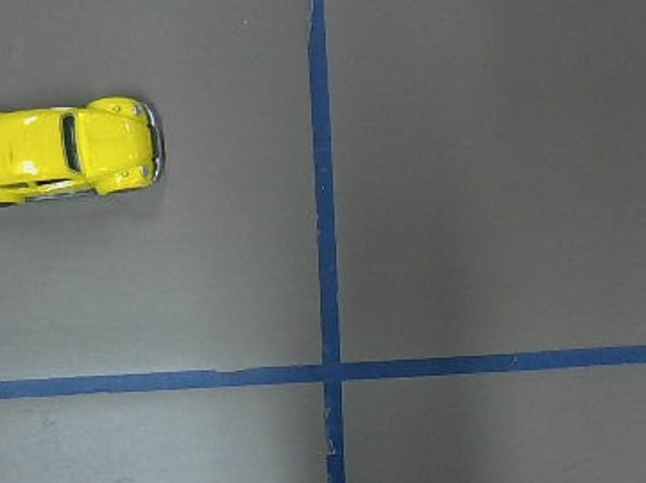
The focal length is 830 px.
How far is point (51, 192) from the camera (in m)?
0.434
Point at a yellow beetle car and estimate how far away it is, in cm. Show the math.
Pixel: (4, 158)
Endpoints: (47, 110), (58, 197)
Span in the image = sqrt((58 - 47)^2 + (197 - 110)^2) = 88 px
True span: about 4.4 cm
Distance from the camera = focal length * true span / span in the image = 830 * 4.4 / 88 = 41.5 cm
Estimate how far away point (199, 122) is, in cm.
44.8
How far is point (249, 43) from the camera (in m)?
0.444
